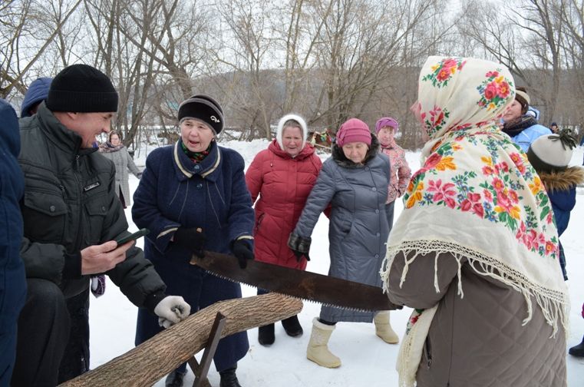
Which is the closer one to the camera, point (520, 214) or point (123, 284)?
point (520, 214)

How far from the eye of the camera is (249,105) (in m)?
17.1

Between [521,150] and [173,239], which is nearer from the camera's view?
[521,150]

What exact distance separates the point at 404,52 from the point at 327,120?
4.58 metres

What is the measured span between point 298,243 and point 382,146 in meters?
2.52

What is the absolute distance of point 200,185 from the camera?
267cm

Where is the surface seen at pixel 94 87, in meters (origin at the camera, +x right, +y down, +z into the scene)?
(-0.91, -0.49, 1.88)

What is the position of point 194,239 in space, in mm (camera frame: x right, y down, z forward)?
(-612, 292, 2564)

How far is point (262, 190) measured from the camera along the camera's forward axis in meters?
3.62

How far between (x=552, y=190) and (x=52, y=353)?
338 cm

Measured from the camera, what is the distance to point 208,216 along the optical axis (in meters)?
2.71

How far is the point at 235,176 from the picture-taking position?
9.30 ft

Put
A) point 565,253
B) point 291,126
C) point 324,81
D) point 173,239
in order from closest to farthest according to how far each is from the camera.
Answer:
point 173,239 < point 291,126 < point 565,253 < point 324,81

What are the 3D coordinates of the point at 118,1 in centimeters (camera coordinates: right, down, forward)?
(-573, -635, 1349)

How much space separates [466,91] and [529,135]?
2556 millimetres

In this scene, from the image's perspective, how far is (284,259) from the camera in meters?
3.59

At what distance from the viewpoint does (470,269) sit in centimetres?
154

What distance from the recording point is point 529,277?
1.49m

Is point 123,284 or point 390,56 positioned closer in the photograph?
point 123,284

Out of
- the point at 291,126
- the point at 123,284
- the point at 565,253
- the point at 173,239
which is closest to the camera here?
the point at 123,284

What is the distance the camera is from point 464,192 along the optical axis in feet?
4.75

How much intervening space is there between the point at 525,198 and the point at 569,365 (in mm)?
2553

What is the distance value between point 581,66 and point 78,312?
28.3m
